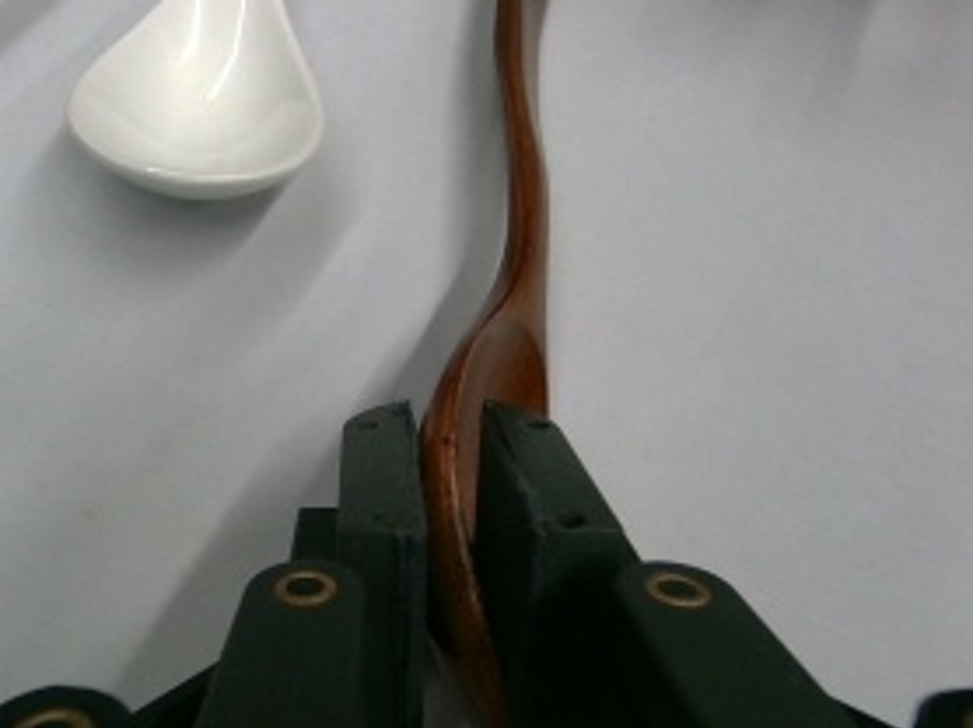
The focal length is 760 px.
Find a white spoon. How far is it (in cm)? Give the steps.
Pixel: (194, 103)
Edges: (71, 99), (316, 99)
Span in pixels = 316 - 71 = 245 px
Real span ~ 4.2 cm
Depth = focal length * real span / span in pixels = 760 * 4.2 / 245 = 13.0 cm
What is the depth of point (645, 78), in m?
0.172
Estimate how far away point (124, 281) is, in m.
0.131
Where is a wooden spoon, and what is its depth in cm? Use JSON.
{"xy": [498, 362], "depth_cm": 10.4}
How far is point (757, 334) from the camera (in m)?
0.147
